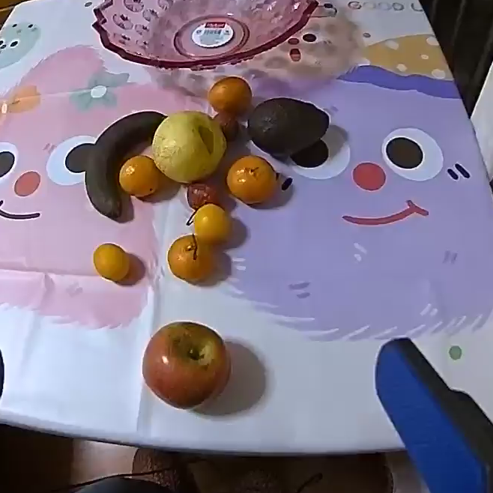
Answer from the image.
(1) Width across the brownish round fruit at column 186, row 361, please. A rough figure will do.
Solution: ~64 mm
(2) Distance of the yellow fruit at column 112, row 263 from the lens? A rough figure will do.
Solution: ~399 mm
(3) Quick check: how far is the yellow fruit at column 112, row 263 from the brownish round fruit at column 186, row 361? A rough figure will do.
Solution: ~124 mm
